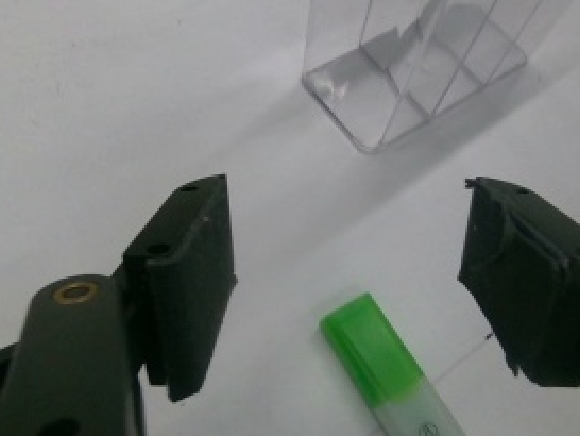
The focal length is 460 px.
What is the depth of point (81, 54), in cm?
22.8
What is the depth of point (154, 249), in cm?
8.2
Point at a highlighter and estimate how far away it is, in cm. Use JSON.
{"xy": [411, 411], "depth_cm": 16.9}
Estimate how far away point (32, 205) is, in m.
0.193
